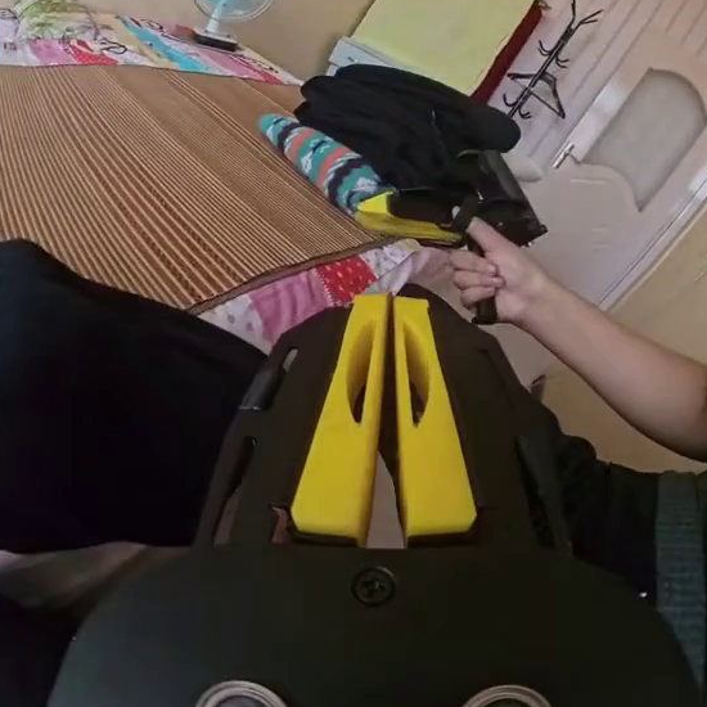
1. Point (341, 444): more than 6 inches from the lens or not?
No.
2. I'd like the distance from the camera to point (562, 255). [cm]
189.5
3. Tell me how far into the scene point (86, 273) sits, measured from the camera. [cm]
26.6
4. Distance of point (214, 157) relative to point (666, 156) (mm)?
2319
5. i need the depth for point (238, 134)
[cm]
57.0
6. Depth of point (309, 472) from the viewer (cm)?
7.3
